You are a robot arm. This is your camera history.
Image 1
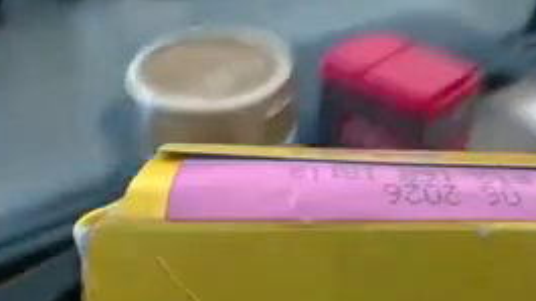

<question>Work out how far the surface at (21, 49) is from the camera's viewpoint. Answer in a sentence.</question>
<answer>That's 95.1 inches.</answer>
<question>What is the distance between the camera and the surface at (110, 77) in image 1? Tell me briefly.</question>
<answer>Maybe 87.9 inches.</answer>
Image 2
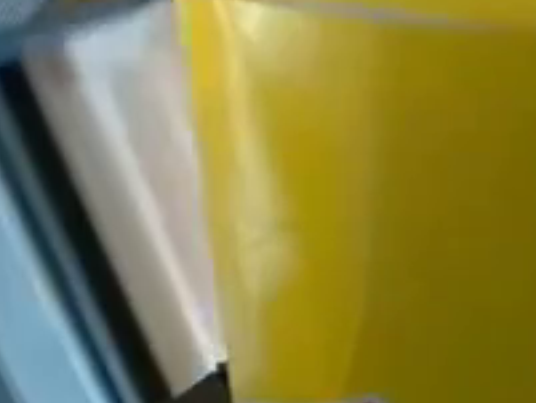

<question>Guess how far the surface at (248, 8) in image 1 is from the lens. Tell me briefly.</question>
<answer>104.3 inches.</answer>
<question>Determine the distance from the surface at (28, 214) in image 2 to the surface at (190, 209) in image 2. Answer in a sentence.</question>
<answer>It's about 2.5 inches.</answer>
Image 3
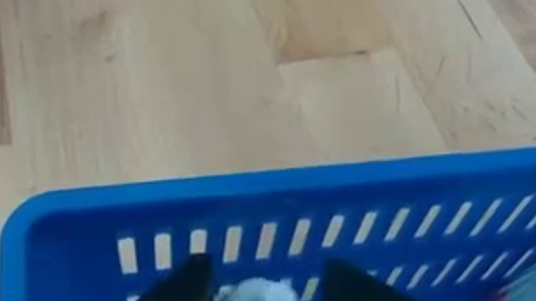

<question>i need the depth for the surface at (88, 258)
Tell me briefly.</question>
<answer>4.1 inches or so.</answer>
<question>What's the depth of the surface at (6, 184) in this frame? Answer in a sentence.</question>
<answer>It's 6.1 inches away.</answer>
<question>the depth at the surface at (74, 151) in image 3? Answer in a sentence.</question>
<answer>It's about 6.5 inches away.</answer>
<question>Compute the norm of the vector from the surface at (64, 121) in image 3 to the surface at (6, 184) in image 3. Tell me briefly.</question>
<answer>Estimated: 1.0 inches.</answer>
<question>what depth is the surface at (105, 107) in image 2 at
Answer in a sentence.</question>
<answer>The camera is 13.8 inches from the surface at (105, 107) in image 2.</answer>
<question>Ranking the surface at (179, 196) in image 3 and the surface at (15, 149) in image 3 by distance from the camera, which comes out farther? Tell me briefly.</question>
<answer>The surface at (15, 149) in image 3, I'd say.</answer>
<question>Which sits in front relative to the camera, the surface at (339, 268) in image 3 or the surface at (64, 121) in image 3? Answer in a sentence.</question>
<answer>The nearer one is the surface at (339, 268) in image 3.</answer>
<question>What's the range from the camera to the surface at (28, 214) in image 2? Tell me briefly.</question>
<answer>Around 14.5 inches.</answer>
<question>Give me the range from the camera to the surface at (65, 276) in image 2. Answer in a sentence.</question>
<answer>I'd estimate 14.6 inches.</answer>
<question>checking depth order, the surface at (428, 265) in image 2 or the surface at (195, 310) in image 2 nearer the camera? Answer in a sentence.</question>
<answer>That's the surface at (428, 265) in image 2.</answer>
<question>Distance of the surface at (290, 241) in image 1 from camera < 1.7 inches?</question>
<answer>No.</answer>
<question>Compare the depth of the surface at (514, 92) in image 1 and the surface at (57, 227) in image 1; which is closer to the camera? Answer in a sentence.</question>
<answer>That would be the surface at (57, 227) in image 1.</answer>
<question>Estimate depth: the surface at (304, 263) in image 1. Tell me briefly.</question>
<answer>Estimated at 2.9 inches.</answer>
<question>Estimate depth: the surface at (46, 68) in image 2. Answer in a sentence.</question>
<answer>It's 14.0 inches away.</answer>
